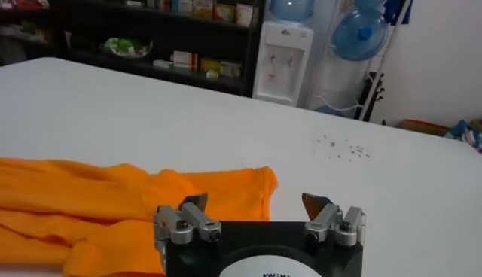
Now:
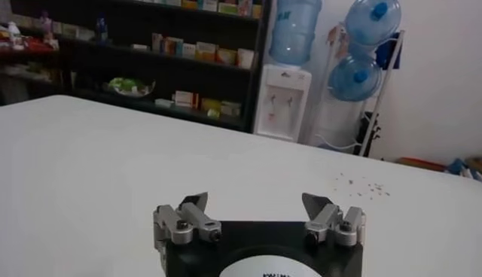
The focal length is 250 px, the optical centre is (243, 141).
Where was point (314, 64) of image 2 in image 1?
[316, 20]
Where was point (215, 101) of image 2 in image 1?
[214, 61]
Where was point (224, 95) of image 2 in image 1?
[223, 55]
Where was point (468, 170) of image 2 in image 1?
[470, 132]
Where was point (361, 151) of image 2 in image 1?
[362, 113]
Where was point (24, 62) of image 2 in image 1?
[17, 22]
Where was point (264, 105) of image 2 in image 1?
[264, 66]
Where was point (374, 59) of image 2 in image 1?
[382, 14]
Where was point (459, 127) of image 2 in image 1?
[469, 87]
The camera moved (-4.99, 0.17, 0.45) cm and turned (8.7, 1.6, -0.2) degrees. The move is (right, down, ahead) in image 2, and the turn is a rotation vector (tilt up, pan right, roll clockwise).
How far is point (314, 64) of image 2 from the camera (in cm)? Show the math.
In image 1: (316, 20)
Lens distortion: small
Corrected for the turn = (316, 20) rotated by (-8.7, -1.6, 0.2) degrees = (305, 65)
Parallax in x = 305 - 314 = -9 px, too small to triangulate
Estimated depth ~ 173.4 cm
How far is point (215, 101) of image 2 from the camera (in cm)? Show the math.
In image 1: (214, 61)
Lens distortion: small
Corrected for the turn = (214, 61) rotated by (-8.7, -1.6, 0.2) degrees = (208, 101)
Parallax in x = 208 - 215 = -7 px, too small to triangulate
Estimated depth ~ 188.3 cm
